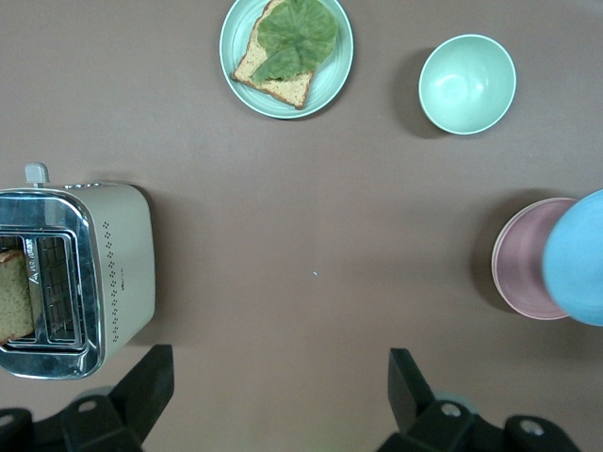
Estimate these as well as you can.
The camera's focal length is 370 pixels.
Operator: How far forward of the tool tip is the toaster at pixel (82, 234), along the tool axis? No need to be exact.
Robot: Something like 11 inches.
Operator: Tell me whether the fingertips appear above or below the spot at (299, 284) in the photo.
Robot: The fingertips appear below the spot at (299, 284) in the photo.
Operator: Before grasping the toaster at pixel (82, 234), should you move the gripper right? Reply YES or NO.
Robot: NO
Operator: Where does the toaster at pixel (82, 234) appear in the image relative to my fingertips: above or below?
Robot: The toaster at pixel (82, 234) appears above the fingertips in the image.
